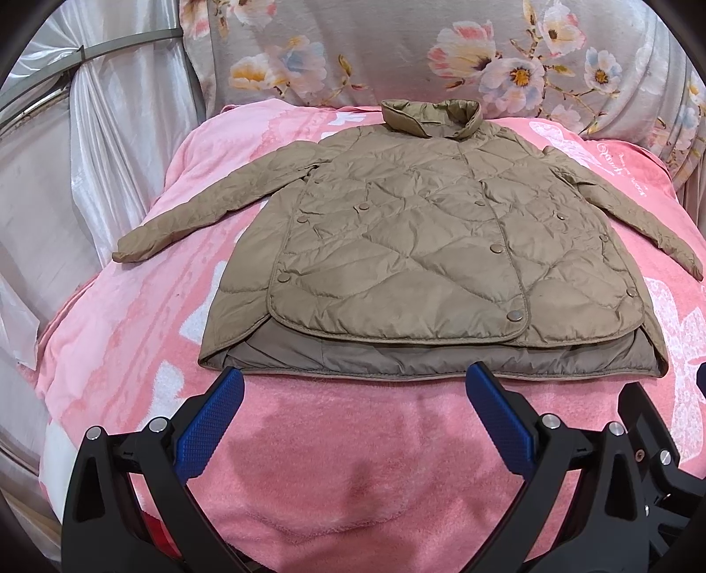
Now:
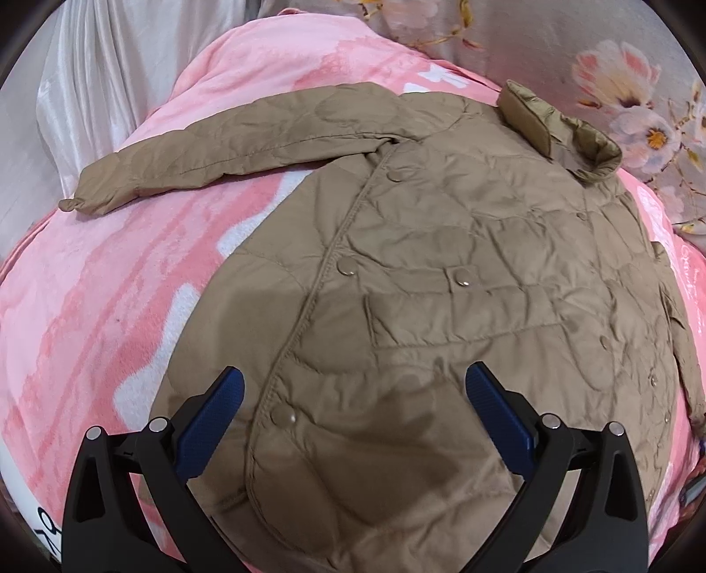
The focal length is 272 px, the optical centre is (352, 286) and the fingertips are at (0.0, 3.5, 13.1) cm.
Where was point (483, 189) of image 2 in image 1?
[373, 170]
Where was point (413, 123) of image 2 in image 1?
[325, 154]
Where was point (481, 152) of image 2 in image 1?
[372, 153]
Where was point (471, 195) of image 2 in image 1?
[365, 174]
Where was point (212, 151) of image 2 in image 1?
[214, 205]
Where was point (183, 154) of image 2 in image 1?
[196, 212]
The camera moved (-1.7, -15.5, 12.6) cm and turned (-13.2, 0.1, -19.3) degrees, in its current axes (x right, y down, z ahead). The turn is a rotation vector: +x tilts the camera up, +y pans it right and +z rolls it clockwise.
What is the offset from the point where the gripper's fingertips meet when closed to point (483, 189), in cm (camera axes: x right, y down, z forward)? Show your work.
In image 1: (373, 170)
Lens distortion: significant, but it mostly cancels in the depth
Without the rotation = (373, 170) rotated by (13.2, -0.1, 19.3) degrees = (429, 104)
Parallax in y = 104 - 189 = -85 px
Pixels from centre = 104 - 286 = -182 px
Depth = (focal length * move down - pixels from centre * move ahead) / parallax = (272 * (-15.5) - (-182) * 12.6) / (-85) = (-4216 - (-2293.2)) / (-85) = -1922.8 / (-85) = 22.6 cm
Right of the camera ~ 12.4 cm
Down from the camera ~ -9.3 cm
From the fingertips = (right, down, depth) - fingertips = (12.4, -9.3, 22.6) - (0.0, 3.5, 13.1) = (12.4, -12.8, 9.5) cm
Is that point where the fingertips would close? no
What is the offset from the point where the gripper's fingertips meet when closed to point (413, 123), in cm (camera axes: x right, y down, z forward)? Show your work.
In image 1: (325, 154)
Lens distortion: significant, but it mostly cancels in the depth
Without the rotation = (325, 154) rotated by (13.2, -0.1, 19.3) degrees = (384, 64)
Parallax in y = 64 - 123 = -59 px
Pixels from centre = 64 - 286 = -222 px
Depth = (focal length * move down - pixels from centre * move ahead) / parallax = (272 * (-15.5) - (-222) * 12.6) / (-59) = (-4216 - (-2797.2)) / (-59) = -1418.8 / (-59) = 24.0 cm
Right of the camera ~ 6.3 cm
Down from the camera ~ -16.8 cm
From the fingertips = (right, down, depth) - fingertips = (6.3, -16.8, 24.0) - (0.0, 3.5, 13.1) = (6.3, -20.3, 10.9) cm
Is that point where the fingertips would close? no
